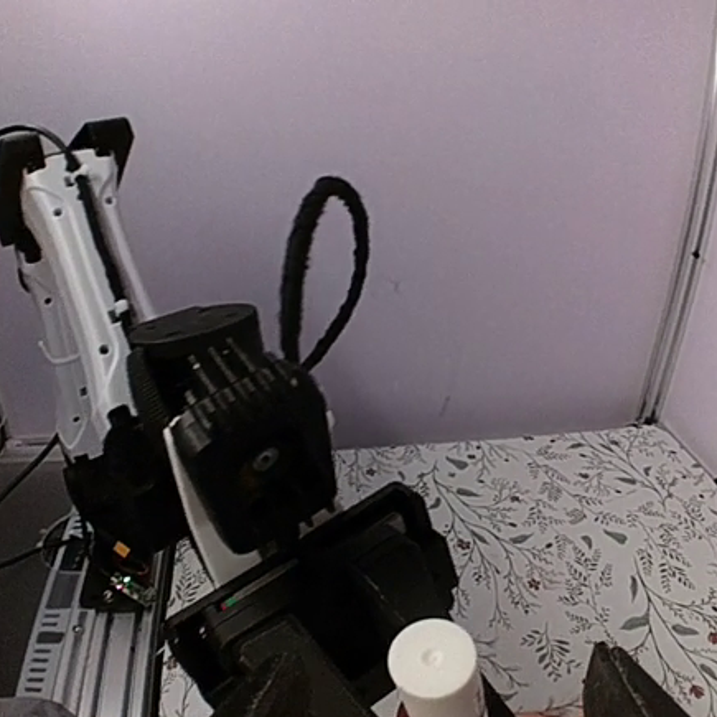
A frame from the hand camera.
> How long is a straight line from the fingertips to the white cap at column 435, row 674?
14 millimeters
